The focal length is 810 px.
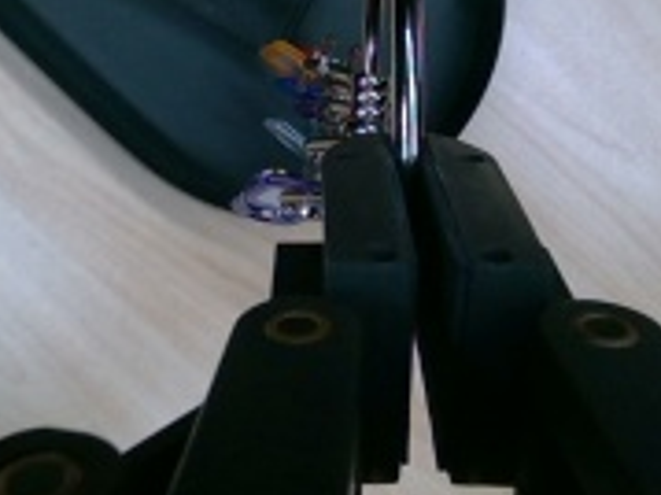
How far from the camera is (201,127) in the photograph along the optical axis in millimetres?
300

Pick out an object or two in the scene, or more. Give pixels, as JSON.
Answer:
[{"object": "keys", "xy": [312, 94]}]

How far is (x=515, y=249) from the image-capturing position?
0.08 metres

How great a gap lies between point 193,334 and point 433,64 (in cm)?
13.9

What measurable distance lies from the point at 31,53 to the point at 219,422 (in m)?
0.26

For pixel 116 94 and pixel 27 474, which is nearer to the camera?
pixel 27 474

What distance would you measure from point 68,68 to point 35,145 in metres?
0.03

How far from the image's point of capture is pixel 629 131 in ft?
1.06

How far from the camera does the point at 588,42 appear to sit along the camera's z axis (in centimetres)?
31.5

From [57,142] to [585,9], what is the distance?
21.1 cm

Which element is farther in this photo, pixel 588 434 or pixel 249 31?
pixel 249 31

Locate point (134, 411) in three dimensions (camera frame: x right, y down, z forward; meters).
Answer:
(-0.076, 0.063, 0.319)

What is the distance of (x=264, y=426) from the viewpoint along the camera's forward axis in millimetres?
62

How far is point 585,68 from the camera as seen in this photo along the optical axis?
0.32 metres

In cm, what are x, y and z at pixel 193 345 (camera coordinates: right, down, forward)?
(-5.3, 3.7, 31.6)

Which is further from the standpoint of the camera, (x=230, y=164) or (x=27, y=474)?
(x=230, y=164)

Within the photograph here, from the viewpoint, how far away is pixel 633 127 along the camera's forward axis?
0.32 metres

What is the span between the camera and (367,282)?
8.1cm
